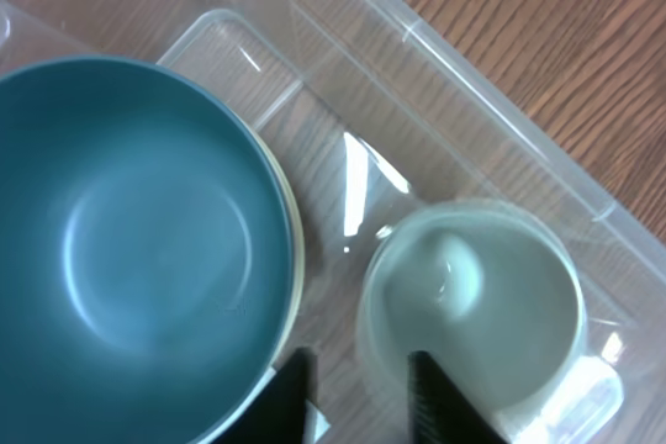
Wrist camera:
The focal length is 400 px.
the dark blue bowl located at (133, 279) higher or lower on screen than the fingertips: higher
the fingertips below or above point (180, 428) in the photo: above
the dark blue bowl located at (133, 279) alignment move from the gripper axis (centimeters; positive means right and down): [-13, 6]
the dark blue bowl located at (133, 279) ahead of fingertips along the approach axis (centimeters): 12
